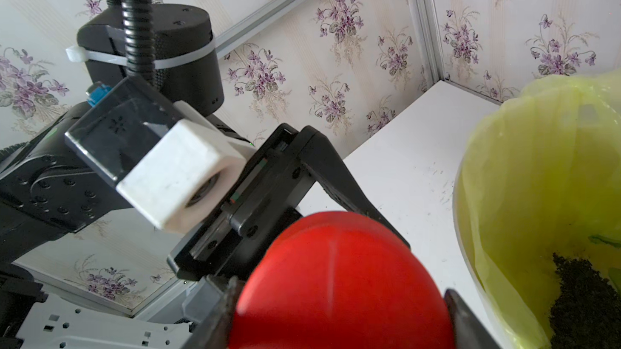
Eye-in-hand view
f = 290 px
How much space is there between your fingertips and the red cap at (x=342, y=328)? [cm] Return JSON. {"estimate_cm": 1.8}
